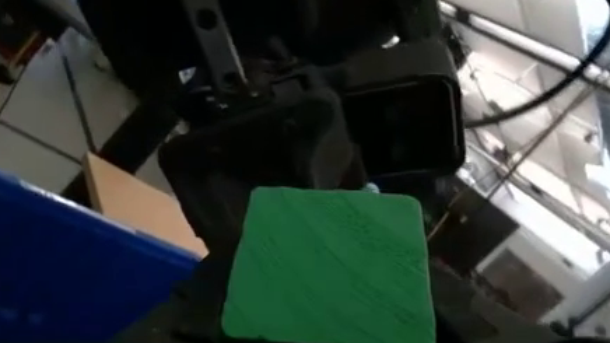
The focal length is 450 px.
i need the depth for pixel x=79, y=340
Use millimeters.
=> Approximately 499 mm
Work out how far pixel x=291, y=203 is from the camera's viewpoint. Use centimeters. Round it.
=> Approximately 8 cm
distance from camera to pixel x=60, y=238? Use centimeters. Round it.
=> Approximately 42 cm
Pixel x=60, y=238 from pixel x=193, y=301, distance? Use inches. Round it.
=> Approximately 17 in
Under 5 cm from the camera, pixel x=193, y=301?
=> No
